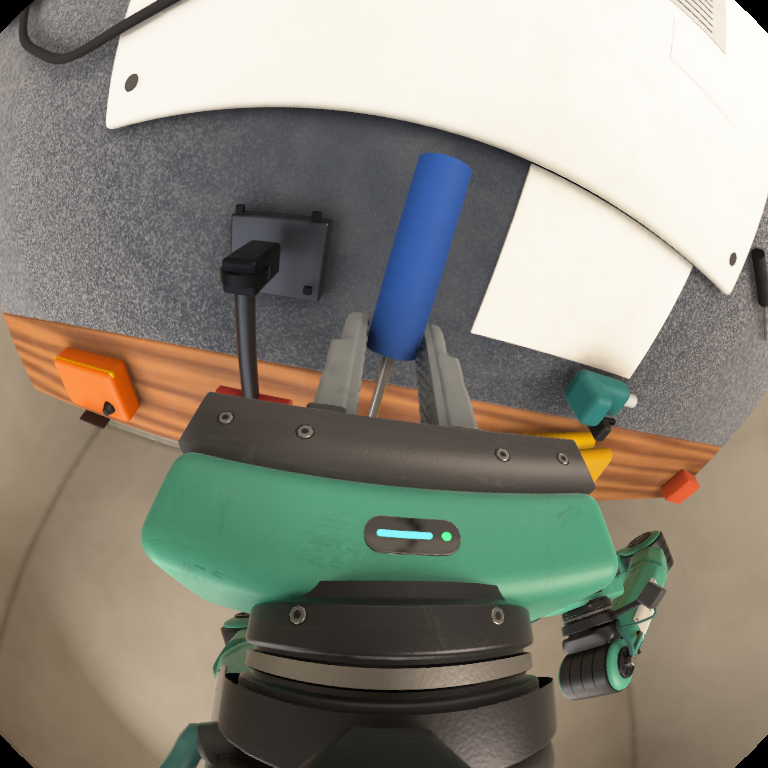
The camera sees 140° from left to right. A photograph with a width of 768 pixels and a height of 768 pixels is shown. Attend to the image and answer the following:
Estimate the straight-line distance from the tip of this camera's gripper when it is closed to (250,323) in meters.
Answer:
0.139

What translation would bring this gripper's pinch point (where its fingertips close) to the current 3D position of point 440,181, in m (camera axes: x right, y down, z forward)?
(0.019, -0.060, -0.051)

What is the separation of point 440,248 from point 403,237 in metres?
0.017

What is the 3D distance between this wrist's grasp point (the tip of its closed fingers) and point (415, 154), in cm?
19.7

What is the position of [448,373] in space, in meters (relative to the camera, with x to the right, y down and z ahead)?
(0.026, -0.004, 0.124)

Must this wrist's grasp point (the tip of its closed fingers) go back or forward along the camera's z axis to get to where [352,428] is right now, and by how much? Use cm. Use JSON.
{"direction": "back", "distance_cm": 8.7}

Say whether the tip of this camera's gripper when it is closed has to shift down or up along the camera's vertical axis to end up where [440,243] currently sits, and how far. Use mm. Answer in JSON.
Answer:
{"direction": "up", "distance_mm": 34}

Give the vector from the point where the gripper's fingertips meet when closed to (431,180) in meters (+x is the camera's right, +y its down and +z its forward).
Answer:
(0.016, -0.060, -0.050)

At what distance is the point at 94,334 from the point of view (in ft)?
1.179

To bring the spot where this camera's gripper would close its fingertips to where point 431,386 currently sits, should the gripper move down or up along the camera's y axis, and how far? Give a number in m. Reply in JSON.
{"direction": "down", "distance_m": 0.027}

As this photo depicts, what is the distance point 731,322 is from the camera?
288 millimetres

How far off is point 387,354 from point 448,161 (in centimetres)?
9.1

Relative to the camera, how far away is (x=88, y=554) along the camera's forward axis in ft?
3.356

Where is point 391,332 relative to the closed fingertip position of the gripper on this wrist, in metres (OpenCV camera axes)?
(-0.001, 0.003, -0.027)

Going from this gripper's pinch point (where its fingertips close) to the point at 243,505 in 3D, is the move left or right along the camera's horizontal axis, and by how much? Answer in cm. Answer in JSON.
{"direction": "left", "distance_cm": 3.2}

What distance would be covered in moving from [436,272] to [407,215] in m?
0.028

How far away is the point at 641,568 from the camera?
32.3cm

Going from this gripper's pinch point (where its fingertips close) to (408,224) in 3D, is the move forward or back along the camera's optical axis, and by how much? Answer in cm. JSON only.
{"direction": "back", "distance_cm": 4.1}

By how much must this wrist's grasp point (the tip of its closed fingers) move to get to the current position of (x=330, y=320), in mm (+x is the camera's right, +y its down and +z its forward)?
(-65, -46, 184)

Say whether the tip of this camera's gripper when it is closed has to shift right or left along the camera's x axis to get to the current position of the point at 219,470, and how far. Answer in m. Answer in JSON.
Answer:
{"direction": "left", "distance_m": 0.039}
